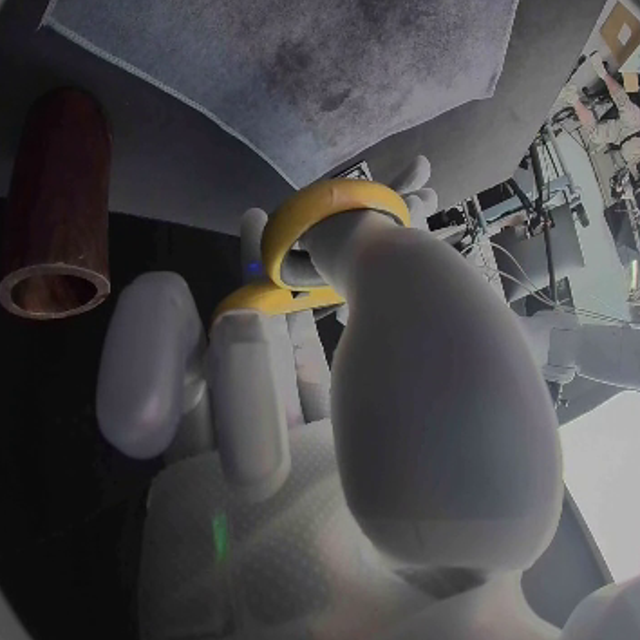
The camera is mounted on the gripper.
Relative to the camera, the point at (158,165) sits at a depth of 20.1cm.
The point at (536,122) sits 27.7cm from the camera.
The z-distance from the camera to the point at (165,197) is 24.9cm.
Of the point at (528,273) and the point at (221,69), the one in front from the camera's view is the point at (221,69).
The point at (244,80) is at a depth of 15.6cm.
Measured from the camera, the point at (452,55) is 16.4cm away.
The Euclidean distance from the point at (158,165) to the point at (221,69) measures 11.2cm.
